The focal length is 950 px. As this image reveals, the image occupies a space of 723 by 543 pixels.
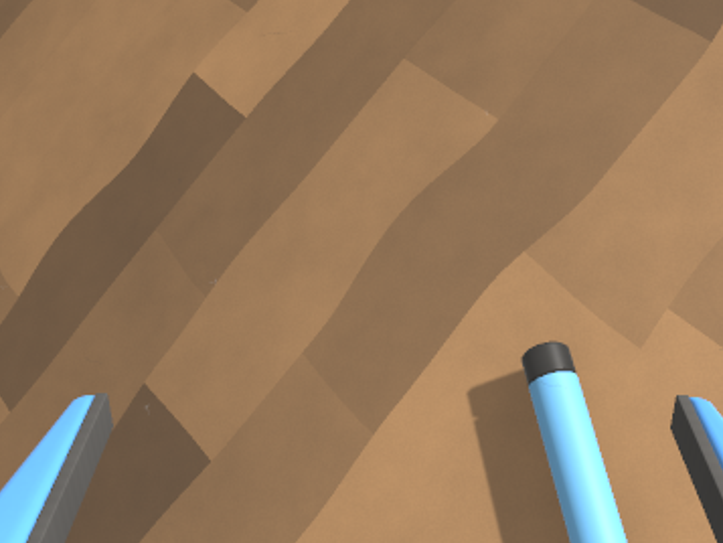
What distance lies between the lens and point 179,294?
0.37m

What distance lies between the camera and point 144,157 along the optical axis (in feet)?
1.34

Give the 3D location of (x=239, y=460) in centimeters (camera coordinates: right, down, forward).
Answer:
(-4.1, 6.4, 32.1)

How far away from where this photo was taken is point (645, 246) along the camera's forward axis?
0.908 ft

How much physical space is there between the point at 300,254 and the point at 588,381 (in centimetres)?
12.0

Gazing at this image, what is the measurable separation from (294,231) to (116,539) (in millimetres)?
126

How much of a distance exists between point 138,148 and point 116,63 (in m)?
0.06

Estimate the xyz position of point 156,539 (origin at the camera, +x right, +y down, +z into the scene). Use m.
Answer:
(-0.070, 0.092, 0.326)

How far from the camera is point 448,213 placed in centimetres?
31.7

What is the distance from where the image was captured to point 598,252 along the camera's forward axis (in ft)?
0.93

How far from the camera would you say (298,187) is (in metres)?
0.36

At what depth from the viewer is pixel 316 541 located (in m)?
0.29

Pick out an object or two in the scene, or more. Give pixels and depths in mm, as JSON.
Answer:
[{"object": "marker", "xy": [590, 513], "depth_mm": 241}]

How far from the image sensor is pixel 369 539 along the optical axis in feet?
0.94
